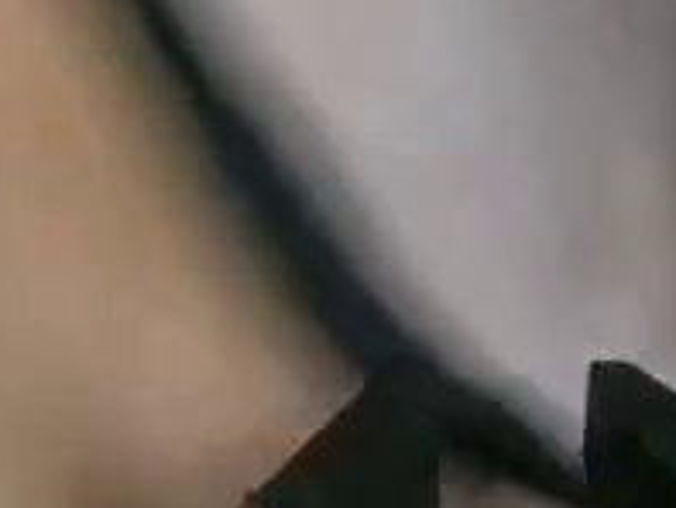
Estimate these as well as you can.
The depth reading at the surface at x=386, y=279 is 0.124 meters.
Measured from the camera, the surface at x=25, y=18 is 0.118 meters away.
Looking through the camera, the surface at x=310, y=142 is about 0.126 meters away.
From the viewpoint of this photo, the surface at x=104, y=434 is 0.110 meters away.
